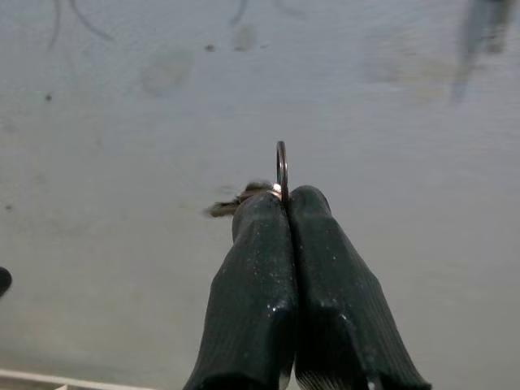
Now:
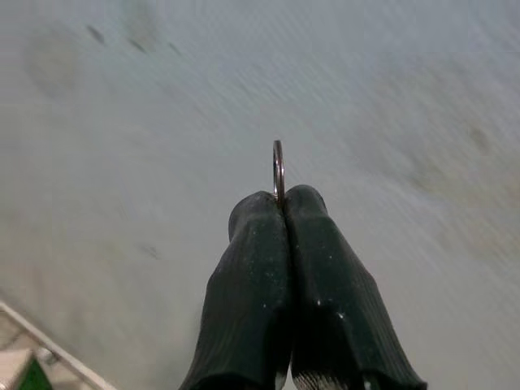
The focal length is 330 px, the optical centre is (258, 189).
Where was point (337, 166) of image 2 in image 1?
[384, 98]
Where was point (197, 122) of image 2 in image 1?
[307, 95]
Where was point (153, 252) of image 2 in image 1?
hidden
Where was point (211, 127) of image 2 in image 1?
[316, 95]
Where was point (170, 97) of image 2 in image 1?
[290, 85]
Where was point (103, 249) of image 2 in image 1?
[199, 220]
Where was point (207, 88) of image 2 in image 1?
[315, 76]
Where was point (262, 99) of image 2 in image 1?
[346, 75]
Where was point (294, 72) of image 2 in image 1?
[363, 60]
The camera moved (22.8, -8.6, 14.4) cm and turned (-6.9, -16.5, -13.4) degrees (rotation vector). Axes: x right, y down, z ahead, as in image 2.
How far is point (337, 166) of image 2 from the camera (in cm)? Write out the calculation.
Match in image 1: (384, 98)
Lens distortion: small
Corrected for the turn = (384, 98) rotated by (6.9, 16.5, 13.4) degrees = (547, 84)
Shift in x = 547 − 337 = 210 px
Pixels from centre = 547 − 258 = 289 px
Depth = (focal length × move right − pixels from centre × move ahead) / shift = (330 × 22.8 − 289 × 14.4) / 210 = (7524 − 4161.6) / 210 = 3362.4 / 210 = 16.0 cm
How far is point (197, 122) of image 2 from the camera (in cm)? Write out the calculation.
Match in image 1: (307, 95)
Lens distortion: small
Corrected for the turn = (307, 95) rotated by (6.9, 16.5, 13.4) degrees = (445, 66)
Shift in x = 445 − 197 = 248 px
Pixels from centre = 445 − 258 = 187 px
Depth = (focal length × move right − pixels from centre × move ahead) / shift = (330 × 22.8 − 187 × 14.4) / 248 = (7524 − 2692.8) / 248 = 4831.2 / 248 = 19.5 cm
